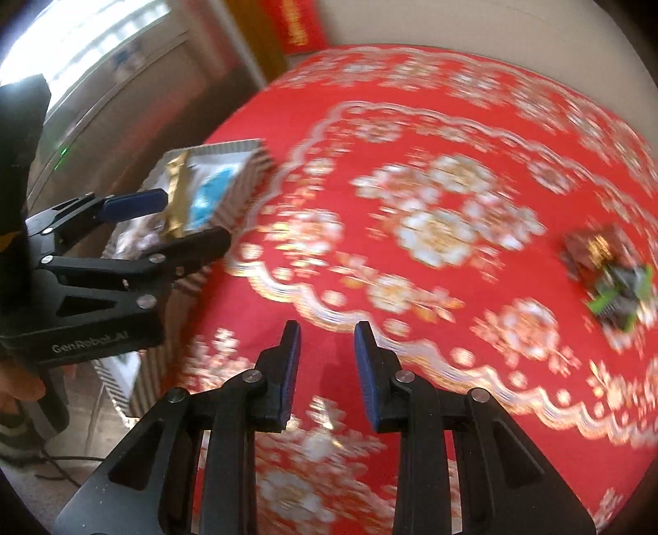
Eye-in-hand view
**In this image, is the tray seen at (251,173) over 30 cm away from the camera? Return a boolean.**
False

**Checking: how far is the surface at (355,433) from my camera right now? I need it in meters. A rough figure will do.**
Around 0.14 m.

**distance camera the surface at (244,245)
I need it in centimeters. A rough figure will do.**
Around 24 cm.

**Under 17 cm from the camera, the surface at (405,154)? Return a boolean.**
False

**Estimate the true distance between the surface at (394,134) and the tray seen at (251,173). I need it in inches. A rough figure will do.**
Around 6 in.

